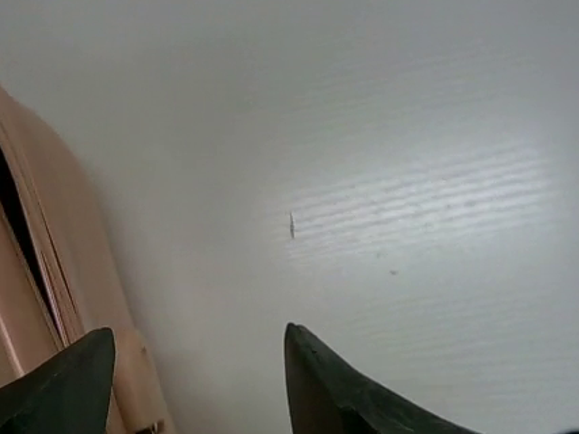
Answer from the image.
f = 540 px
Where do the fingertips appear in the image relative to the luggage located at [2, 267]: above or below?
below
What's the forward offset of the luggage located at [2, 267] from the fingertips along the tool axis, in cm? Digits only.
2.6
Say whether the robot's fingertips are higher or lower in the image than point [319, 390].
higher
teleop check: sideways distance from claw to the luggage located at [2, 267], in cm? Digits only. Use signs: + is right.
-6.1
